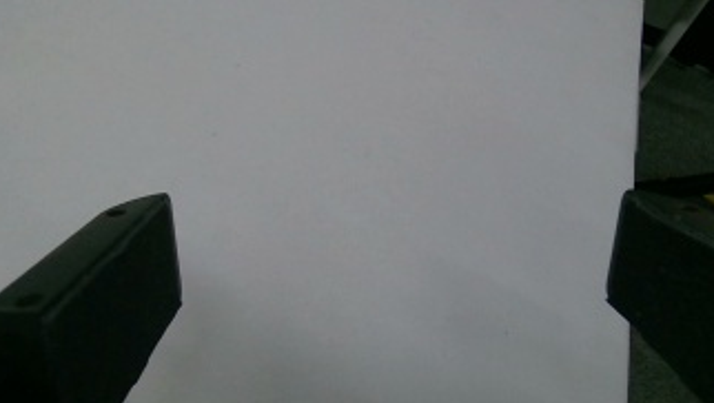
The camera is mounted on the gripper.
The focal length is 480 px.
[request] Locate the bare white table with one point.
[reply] (271, 78)
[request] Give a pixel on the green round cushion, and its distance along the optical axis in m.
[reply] Green round cushion not found.
